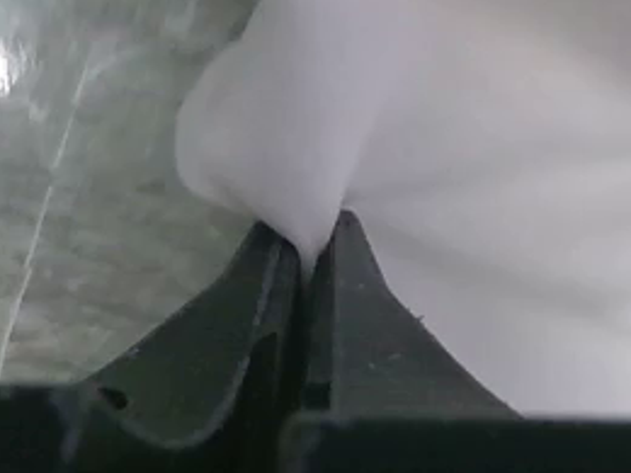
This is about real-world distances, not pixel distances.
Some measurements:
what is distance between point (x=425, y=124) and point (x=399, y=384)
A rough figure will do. About 0.10 metres
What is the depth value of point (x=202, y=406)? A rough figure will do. About 0.08 metres
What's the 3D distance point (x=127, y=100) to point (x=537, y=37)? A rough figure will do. About 0.08 metres
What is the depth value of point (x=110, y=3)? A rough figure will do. About 0.16 metres
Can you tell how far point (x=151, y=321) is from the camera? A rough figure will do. About 0.19 metres
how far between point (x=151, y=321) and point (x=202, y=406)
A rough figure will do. About 0.12 metres
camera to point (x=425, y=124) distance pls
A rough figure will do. About 0.18 metres
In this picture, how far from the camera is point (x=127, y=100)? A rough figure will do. About 0.17 metres
